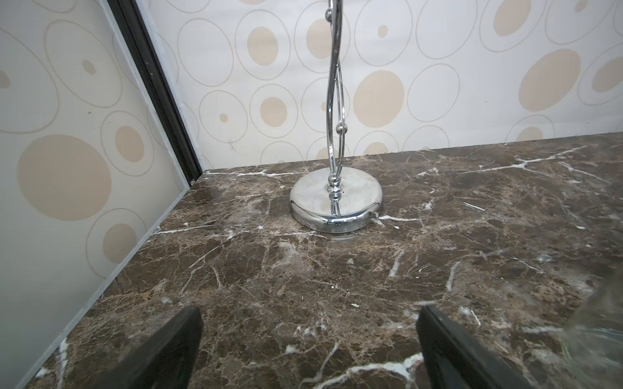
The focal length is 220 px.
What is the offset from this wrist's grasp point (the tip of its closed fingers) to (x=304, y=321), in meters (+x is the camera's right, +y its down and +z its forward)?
(-0.004, 0.061, 0.108)

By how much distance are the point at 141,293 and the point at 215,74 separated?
1.246ft

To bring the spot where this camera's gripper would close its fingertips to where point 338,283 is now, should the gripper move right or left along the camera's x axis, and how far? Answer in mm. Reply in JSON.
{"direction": "right", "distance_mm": 31}

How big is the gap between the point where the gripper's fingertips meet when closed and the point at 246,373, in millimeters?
127

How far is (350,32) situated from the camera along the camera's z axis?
0.40m

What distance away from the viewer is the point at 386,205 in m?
0.33

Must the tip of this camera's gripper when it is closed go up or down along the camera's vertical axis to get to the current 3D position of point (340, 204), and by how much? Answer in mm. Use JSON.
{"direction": "up", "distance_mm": 36}

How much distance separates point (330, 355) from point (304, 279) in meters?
0.07

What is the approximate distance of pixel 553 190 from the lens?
314 mm

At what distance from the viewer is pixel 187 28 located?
0.40 m

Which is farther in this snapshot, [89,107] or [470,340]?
[89,107]

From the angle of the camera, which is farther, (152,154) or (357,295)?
(152,154)

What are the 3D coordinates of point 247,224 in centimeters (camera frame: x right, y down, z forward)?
(-9.2, 4.4, 32.5)

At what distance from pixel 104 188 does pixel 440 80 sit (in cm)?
61.8

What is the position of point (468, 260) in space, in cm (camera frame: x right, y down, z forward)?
(17.3, 6.8, 23.6)

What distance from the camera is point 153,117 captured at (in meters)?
0.44

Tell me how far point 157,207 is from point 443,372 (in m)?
0.49

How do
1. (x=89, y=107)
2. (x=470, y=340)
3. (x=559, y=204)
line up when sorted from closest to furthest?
(x=470, y=340)
(x=559, y=204)
(x=89, y=107)

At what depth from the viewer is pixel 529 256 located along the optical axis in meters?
0.23

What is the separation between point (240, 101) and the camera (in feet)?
1.51

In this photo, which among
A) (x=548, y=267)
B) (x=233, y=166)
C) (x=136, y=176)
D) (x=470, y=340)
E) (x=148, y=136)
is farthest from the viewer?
(x=233, y=166)

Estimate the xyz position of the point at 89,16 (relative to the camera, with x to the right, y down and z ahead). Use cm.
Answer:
(-33.3, -25.1, 32.9)

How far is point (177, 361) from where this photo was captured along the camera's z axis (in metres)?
0.08

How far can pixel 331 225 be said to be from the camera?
0.29 metres

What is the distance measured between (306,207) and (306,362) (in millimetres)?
171

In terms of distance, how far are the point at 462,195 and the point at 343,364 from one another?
0.28 m

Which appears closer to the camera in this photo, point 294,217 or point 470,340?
point 470,340
